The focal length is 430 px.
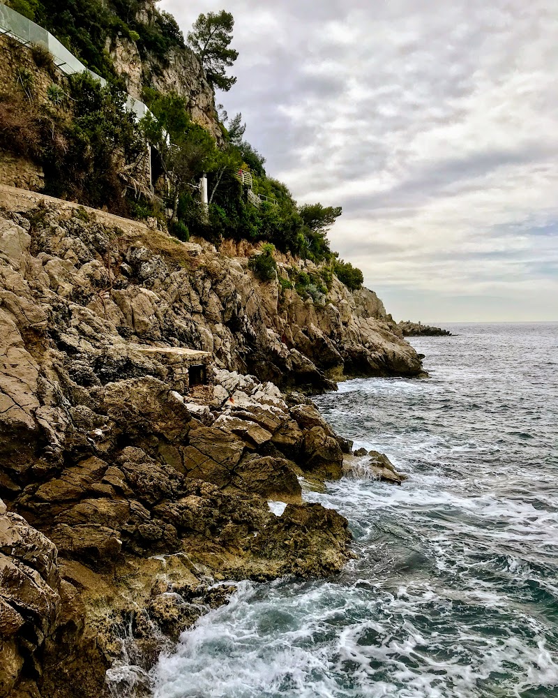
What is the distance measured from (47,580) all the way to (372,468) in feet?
42.2

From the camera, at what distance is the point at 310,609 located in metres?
9.37

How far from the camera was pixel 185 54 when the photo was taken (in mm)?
59375

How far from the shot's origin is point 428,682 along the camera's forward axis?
7723mm

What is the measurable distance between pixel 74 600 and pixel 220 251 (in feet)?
122

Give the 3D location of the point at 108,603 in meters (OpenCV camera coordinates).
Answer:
(-3.22, 4.80, 8.06)

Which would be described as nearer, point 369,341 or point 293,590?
point 293,590

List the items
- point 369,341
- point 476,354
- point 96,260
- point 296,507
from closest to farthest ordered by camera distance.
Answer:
point 296,507 → point 96,260 → point 369,341 → point 476,354

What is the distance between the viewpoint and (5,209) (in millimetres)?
19562

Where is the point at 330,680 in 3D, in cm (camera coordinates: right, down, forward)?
(93, 600, 773)

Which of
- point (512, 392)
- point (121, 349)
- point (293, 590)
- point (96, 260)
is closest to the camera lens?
point (293, 590)

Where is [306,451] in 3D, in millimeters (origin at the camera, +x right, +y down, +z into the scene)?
(1096, 4064, 17000)

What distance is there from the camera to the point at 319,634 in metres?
8.78

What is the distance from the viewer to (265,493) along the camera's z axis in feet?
44.0

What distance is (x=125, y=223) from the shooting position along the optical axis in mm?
25547

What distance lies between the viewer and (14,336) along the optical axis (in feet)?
36.3

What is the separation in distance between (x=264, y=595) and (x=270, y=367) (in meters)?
22.3

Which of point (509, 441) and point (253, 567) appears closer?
point (253, 567)

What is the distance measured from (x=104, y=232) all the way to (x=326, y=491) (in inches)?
697

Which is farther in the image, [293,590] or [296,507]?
[296,507]

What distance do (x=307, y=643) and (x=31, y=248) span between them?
18.3m

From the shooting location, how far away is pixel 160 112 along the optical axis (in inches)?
1491

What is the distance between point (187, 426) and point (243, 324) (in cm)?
1670
